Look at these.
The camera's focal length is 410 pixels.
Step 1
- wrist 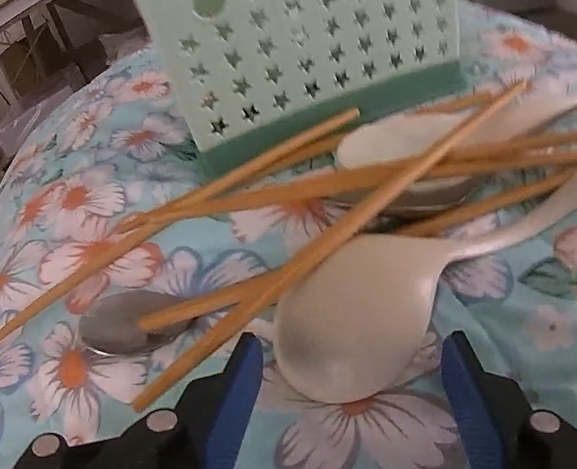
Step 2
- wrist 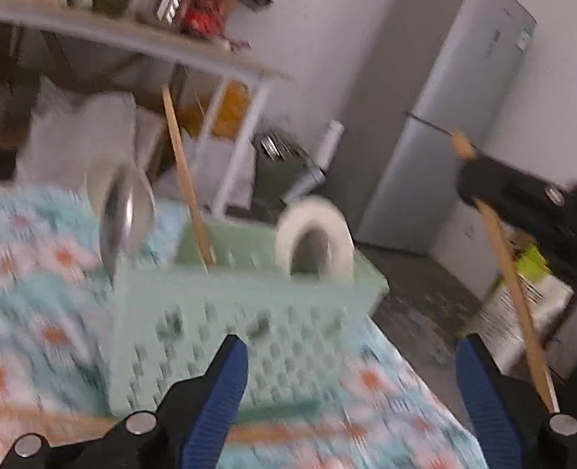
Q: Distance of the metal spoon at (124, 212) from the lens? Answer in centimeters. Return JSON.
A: {"result_cm": 20.6}
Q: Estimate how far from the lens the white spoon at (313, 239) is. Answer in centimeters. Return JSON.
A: {"result_cm": 26.0}
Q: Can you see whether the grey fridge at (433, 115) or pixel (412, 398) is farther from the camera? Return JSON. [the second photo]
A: {"result": "grey fridge at (433, 115)"}
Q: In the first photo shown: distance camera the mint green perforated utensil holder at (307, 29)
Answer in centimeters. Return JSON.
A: {"result_cm": 19.7}
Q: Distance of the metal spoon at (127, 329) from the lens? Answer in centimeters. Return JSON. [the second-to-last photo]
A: {"result_cm": 15.8}
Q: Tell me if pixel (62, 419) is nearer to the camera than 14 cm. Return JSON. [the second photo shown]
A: {"result": false}
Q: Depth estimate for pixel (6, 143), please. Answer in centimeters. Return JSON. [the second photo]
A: {"result_cm": 98.4}
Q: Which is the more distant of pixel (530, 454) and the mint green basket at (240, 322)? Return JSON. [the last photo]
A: {"result": "mint green basket at (240, 322)"}
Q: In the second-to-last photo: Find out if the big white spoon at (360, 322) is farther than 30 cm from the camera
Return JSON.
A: {"result": false}
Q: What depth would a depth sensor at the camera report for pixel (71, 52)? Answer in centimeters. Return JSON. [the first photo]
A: {"result_cm": 168.0}
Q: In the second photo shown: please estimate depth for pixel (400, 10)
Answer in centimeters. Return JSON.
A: {"result_cm": 201.7}
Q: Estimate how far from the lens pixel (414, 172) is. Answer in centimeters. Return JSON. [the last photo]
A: {"result_cm": 203.4}
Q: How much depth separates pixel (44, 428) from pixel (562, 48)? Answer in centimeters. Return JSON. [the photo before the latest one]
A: {"result_cm": 11.1}
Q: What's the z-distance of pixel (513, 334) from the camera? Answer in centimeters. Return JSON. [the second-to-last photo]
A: {"result_cm": 11.8}
